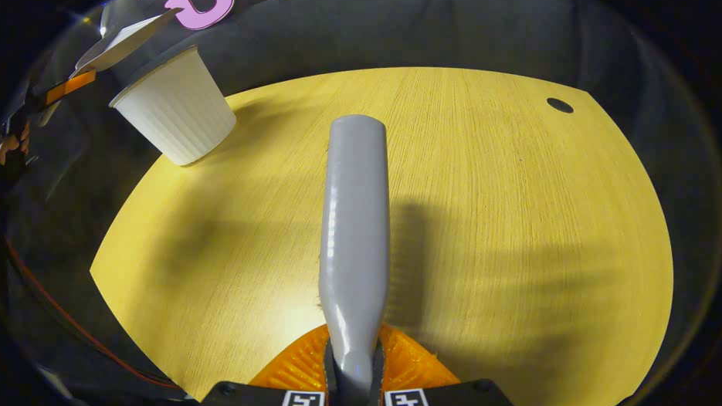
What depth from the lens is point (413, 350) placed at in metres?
0.092

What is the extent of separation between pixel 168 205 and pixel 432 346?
0.355 meters

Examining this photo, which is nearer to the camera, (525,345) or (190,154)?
(525,345)

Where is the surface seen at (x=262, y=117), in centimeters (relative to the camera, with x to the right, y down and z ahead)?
(-14.1, -14.9, 34.2)

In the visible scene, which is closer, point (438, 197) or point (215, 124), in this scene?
point (438, 197)

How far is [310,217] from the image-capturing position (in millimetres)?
207

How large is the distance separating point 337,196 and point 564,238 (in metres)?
0.175

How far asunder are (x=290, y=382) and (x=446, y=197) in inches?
6.89

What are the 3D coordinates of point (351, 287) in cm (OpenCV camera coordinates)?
(-0.3, 3.8, 9.7)

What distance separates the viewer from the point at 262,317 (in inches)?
6.29

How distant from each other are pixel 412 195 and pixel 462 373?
15.2 cm

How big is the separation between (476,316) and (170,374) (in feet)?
0.915

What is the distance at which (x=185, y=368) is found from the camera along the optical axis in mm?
137

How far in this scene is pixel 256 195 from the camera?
0.781 feet

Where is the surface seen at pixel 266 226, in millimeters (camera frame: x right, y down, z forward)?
(-83, 21, 212)

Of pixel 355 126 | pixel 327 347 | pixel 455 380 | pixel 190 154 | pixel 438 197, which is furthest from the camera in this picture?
pixel 190 154

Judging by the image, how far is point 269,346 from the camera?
144 millimetres

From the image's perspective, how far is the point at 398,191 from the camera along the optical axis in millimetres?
206

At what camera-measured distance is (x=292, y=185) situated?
235mm

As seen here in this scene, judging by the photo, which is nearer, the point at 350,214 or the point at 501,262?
the point at 350,214

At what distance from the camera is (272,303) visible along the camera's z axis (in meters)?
0.165

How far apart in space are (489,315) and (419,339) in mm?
49

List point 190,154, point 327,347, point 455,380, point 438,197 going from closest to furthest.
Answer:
1. point 455,380
2. point 327,347
3. point 438,197
4. point 190,154
